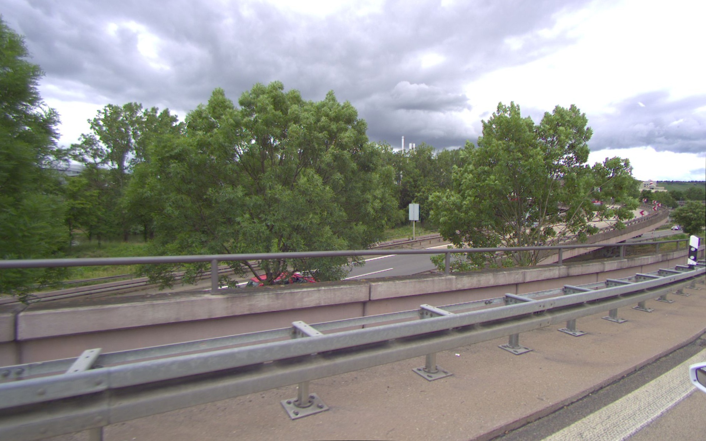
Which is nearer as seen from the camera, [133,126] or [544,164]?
[544,164]

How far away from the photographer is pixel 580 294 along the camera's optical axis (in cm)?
435

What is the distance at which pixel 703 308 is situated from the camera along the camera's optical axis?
653cm

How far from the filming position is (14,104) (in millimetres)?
6570

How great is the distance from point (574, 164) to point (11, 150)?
15.6 metres

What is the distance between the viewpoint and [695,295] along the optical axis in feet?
24.8

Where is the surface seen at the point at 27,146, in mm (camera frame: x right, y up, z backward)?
(-5887, 1315, -6498)

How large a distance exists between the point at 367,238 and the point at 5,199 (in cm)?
849

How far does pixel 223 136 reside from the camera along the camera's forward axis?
28.2 feet

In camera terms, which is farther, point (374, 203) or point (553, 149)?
point (553, 149)

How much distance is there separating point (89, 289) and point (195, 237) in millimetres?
14889

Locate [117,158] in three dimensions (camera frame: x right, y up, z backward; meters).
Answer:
(-38.59, 10.06, -58.62)

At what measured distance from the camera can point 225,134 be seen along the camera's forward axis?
864 centimetres

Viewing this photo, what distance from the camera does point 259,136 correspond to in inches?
406

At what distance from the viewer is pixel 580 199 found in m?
13.1

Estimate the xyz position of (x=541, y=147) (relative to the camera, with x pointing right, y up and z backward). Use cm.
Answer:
(640, 250, -1246)

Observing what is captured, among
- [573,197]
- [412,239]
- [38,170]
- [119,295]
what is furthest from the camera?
[412,239]

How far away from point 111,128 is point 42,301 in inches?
1876

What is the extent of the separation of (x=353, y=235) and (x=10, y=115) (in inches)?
282

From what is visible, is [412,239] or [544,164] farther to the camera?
[412,239]

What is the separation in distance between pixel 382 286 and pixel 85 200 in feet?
150

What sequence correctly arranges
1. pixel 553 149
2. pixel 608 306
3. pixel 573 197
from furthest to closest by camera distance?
pixel 573 197 > pixel 553 149 > pixel 608 306

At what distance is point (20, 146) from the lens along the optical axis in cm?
610
